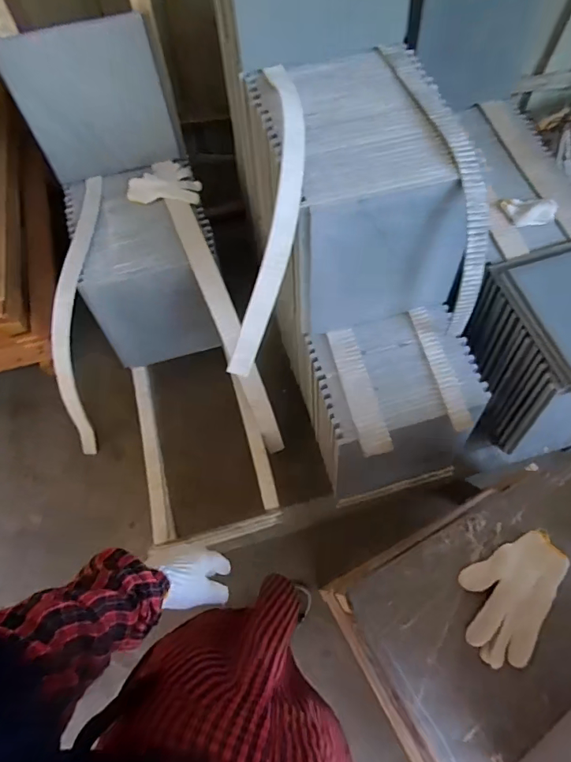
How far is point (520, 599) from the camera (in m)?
0.593
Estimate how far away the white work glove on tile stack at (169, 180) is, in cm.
111.9
